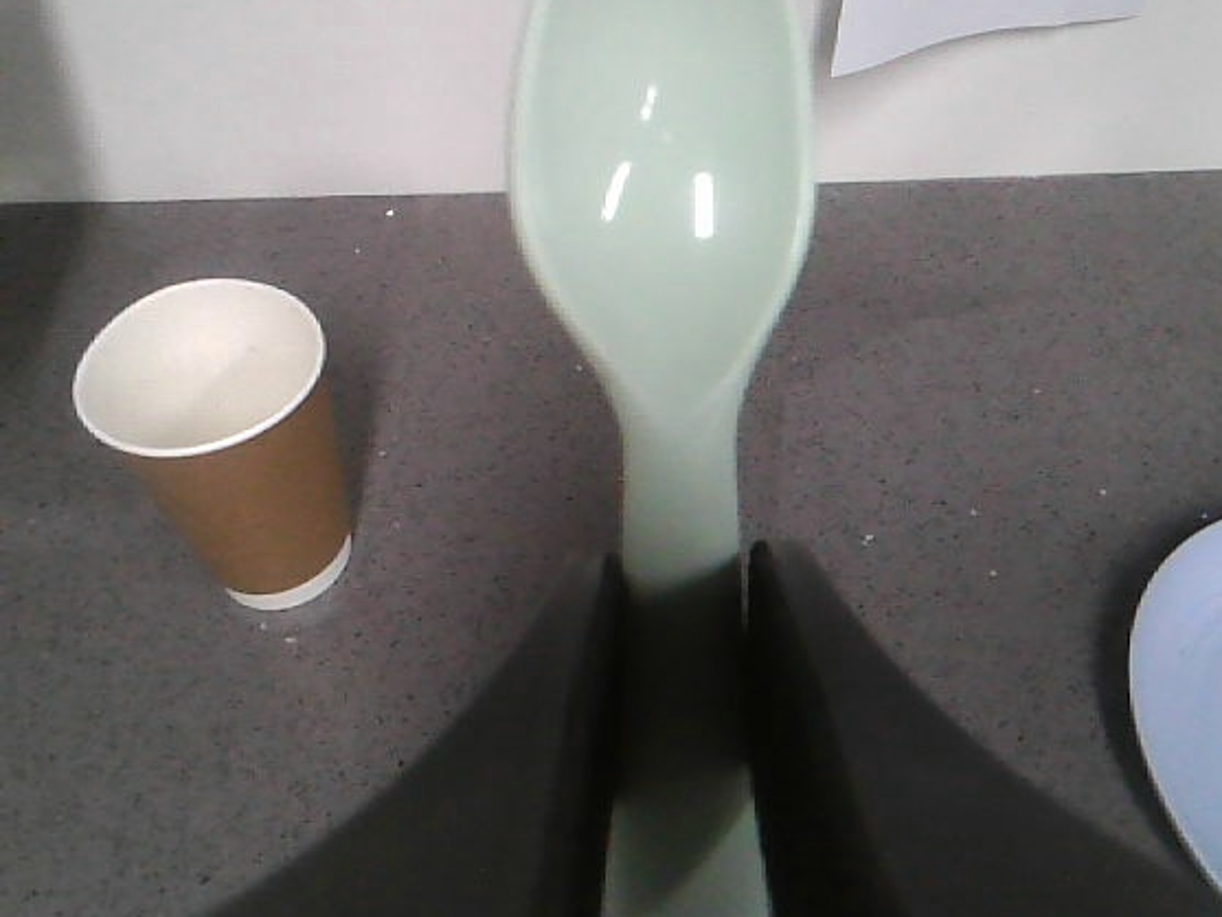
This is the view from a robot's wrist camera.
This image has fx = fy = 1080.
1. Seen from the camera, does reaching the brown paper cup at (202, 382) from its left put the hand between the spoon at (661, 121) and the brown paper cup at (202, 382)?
no
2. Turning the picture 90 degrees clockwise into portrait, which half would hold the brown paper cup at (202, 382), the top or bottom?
top
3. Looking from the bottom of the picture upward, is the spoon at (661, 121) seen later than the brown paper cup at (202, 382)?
yes
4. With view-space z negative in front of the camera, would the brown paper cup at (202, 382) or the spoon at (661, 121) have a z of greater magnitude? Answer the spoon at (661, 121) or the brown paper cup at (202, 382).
the brown paper cup
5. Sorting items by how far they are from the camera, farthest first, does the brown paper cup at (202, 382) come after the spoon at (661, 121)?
no
